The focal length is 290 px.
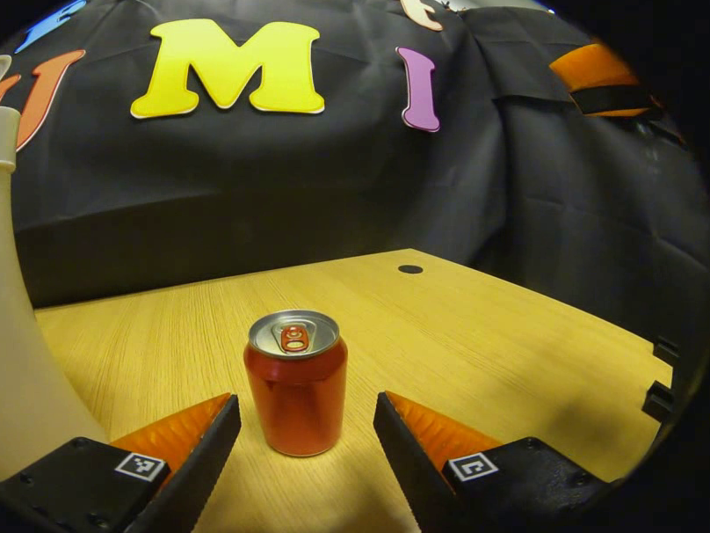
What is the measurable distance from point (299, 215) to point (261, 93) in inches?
10.98

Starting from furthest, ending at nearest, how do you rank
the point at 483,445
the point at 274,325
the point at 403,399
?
the point at 274,325 → the point at 403,399 → the point at 483,445

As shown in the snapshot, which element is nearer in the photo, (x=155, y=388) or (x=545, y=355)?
(x=155, y=388)

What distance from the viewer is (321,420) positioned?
148mm

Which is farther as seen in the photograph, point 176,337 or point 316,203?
point 316,203

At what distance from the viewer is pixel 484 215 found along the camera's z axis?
78.2 centimetres

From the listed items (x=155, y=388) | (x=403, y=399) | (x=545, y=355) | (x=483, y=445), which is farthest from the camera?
(x=545, y=355)

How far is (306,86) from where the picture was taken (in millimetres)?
429

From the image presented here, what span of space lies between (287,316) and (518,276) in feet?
2.747

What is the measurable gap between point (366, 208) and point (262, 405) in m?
0.506

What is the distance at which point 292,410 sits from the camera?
0.453ft

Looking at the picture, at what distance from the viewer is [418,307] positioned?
1.307 feet

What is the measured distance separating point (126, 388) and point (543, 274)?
962mm

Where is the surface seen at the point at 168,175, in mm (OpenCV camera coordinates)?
(-287, -174, 353)

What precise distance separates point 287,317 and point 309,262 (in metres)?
0.411

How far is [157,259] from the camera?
39.4cm

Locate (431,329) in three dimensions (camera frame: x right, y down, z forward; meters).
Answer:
(0.099, 0.088, 0.341)

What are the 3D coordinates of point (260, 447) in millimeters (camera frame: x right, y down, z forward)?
(-66, 152, 159)

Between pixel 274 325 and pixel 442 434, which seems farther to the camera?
pixel 274 325

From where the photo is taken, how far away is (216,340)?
0.978ft

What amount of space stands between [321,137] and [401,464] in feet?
1.793

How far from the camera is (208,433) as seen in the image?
3.38 inches

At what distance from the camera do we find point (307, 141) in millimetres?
472
